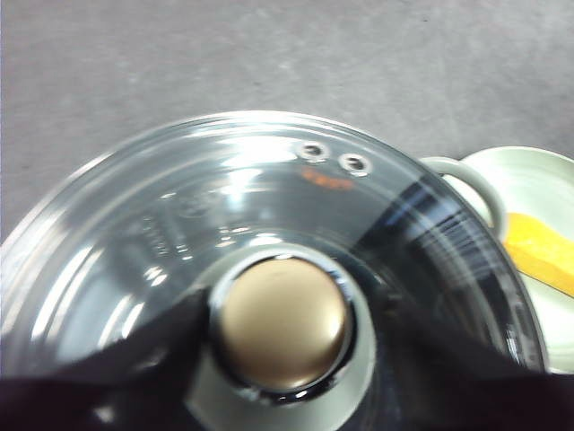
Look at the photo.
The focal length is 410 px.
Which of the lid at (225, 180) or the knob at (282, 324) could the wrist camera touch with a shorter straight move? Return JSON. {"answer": "the knob"}
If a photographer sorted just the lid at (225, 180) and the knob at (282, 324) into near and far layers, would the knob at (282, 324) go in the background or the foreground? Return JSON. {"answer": "the foreground"}
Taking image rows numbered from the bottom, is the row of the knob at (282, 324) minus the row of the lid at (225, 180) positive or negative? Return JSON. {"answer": "negative"}
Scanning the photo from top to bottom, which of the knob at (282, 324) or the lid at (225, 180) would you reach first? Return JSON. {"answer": "the lid"}
